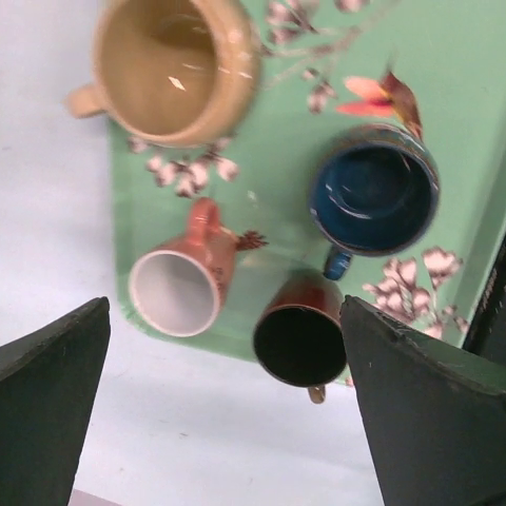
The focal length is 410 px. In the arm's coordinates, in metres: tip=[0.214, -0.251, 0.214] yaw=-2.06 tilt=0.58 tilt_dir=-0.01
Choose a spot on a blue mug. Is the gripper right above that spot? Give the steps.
Blue mug: at (374, 194)
Where the gripper would land: (301, 190)
Error right in the image ≈ 0.055 m
Error up in the image ≈ 0.001 m
Image right, in the arm's axes = (cos(yaw), sin(yaw)) = (cos(-2.06), sin(-2.06)) = (-0.470, -0.883)
Image up, in the arm's axes = (-sin(yaw), cos(yaw)) = (0.883, -0.470)
Move = error right * image right + error up * image up = 0.055 * (-0.470, -0.883) + 0.001 * (0.883, -0.470) = (-0.025, -0.049) m
Goal = tip + move = (0.214, -0.251) + (-0.025, -0.049) = (0.189, -0.300) m
Length of the move = sqrt((-0.025)^2 + (-0.049)^2) = 0.055 m
Lined up (within 0.02 m)? 0.055 >= 0.02, so no
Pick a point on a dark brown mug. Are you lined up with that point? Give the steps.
Dark brown mug: at (300, 337)
Where the gripper would land: (301, 190)
Error right in the image ≈ 0.012 m
Error up in the image ≈ -0.107 m
Image right, in the arm's axes = (cos(yaw), sin(yaw)) = (cos(-2.06), sin(-2.06)) = (-0.470, -0.883)
Image up, in the arm's axes = (-sin(yaw), cos(yaw)) = (0.883, -0.470)
Move = error right * image right + error up * image up = 0.012 * (-0.470, -0.883) + (-0.107) * (0.883, -0.470) = (-0.100, 0.040) m
Goal = tip + move = (0.214, -0.251) + (-0.100, 0.040) = (0.114, -0.211) m
Length of the move = sqrt((-0.100)^2 + 0.040^2) = 0.108 m
Lined up (within 0.02 m)? 0.108 >= 0.02, so no
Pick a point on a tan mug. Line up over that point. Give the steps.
Tan mug: at (169, 63)
Where the gripper would land: (301, 190)
Error right in the image ≈ -0.101 m
Error up in the image ≈ 0.094 m
Image right, in the arm's axes = (cos(yaw), sin(yaw)) = (cos(-2.06), sin(-2.06)) = (-0.470, -0.883)
Image up, in the arm's axes = (-sin(yaw), cos(yaw)) = (0.883, -0.470)
Move = error right * image right + error up * image up = -0.101 * (-0.470, -0.883) + 0.094 * (0.883, -0.470) = (0.130, 0.045) m
Goal = tip + move = (0.214, -0.251) + (0.130, 0.045) = (0.344, -0.206) m
Length of the move = sqrt(0.130^2 + 0.045^2) = 0.138 m
Lined up before moving (within 0.02 m)? 0.138 >= 0.02, so no
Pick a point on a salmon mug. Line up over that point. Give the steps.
Salmon mug: at (179, 286)
Where the gripper would land: (301, 190)
Error right in the image ≈ -0.085 m
Error up in the image ≈ -0.070 m
Image right, in the arm's axes = (cos(yaw), sin(yaw)) = (cos(-2.06), sin(-2.06)) = (-0.470, -0.883)
Image up, in the arm's axes = (-sin(yaw), cos(yaw)) = (0.883, -0.470)
Move = error right * image right + error up * image up = -0.085 * (-0.470, -0.883) + (-0.070) * (0.883, -0.470) = (-0.022, 0.108) m
Goal = tip + move = (0.214, -0.251) + (-0.022, 0.108) = (0.192, -0.143) m
Length of the move = sqrt((-0.022)^2 + 0.108^2) = 0.110 m
Lined up before moving (within 0.02 m)? 0.110 >= 0.02, so no
